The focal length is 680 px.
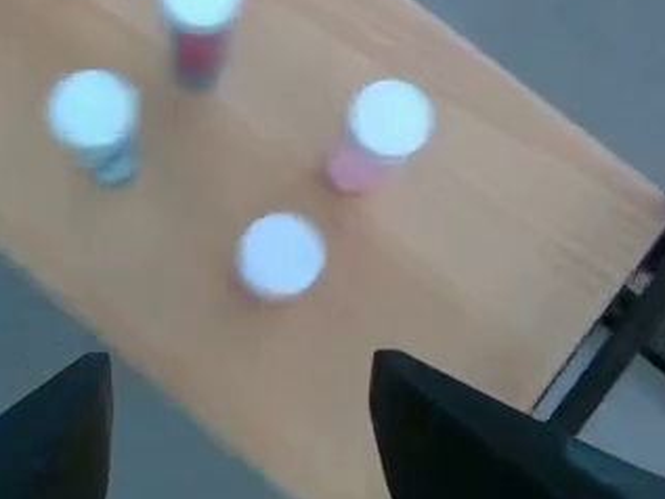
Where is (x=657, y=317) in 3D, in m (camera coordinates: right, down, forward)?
(0.112, 0.024, 0.266)

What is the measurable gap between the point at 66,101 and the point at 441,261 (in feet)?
0.531

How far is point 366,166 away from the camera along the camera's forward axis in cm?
24.7

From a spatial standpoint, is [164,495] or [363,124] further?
[164,495]

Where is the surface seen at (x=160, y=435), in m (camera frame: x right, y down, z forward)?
(-0.104, 0.112, 0.399)

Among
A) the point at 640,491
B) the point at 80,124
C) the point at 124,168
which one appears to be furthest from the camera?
the point at 124,168

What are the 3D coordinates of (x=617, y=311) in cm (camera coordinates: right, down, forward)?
(11.5, 2.6, 31.0)

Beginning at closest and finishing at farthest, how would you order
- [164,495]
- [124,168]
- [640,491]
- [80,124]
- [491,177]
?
[640,491], [80,124], [124,168], [491,177], [164,495]

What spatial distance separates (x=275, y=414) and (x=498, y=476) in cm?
19.9

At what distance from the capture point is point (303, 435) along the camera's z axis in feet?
0.887

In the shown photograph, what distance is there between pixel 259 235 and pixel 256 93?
0.094 meters

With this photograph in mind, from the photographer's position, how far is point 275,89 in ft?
0.956

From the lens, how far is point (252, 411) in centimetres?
26.8

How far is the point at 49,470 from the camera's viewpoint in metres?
0.064

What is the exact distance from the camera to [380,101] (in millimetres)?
231

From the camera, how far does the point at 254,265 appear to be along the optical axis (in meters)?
0.216

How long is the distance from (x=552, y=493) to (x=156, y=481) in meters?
0.366

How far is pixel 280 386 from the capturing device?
0.272 metres

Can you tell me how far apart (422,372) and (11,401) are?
0.359 metres

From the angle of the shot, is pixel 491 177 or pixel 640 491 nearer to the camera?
pixel 640 491

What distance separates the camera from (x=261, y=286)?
216 mm

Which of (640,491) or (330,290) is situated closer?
(640,491)

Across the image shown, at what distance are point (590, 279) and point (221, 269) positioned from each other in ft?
0.495
